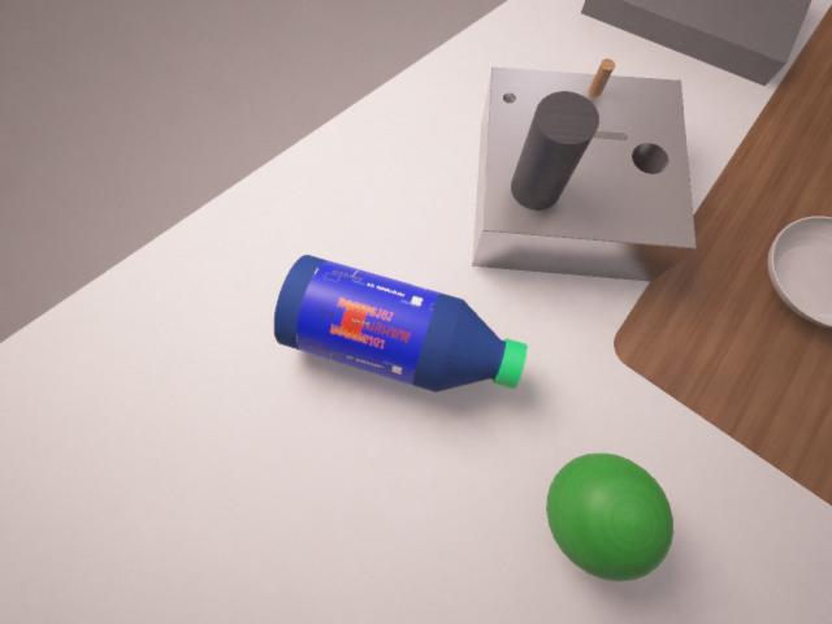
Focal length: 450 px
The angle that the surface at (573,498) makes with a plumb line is 37°.
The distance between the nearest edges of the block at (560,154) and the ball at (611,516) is 12.6 cm.
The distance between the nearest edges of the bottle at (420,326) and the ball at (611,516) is 5.2 cm.
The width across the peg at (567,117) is 3.3 cm.
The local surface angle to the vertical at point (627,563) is 52°.
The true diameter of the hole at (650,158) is 2.4 cm.
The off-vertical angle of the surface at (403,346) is 61°.
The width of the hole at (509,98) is 0.9 cm.
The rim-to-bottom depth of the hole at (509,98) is 0.6 cm.
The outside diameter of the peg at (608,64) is 0.9 cm.
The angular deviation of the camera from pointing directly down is 17°.
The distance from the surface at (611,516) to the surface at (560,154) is 18.7 cm.
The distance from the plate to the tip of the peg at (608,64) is 2.3 cm.
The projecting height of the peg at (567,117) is 6.5 cm.
